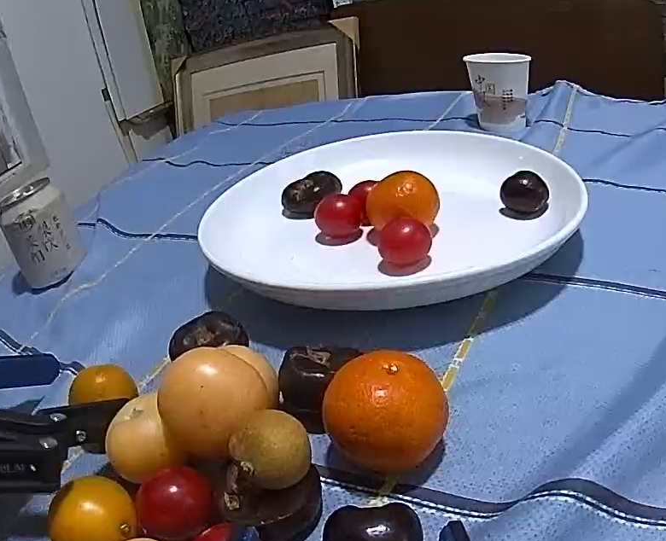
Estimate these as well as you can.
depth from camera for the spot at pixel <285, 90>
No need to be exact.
1.5 metres
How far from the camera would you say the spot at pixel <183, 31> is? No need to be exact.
1.7 metres
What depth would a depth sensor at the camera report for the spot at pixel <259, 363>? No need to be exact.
0.2 metres
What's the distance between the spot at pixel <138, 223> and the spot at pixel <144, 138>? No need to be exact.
1.3 metres
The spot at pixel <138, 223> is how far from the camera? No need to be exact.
0.5 metres
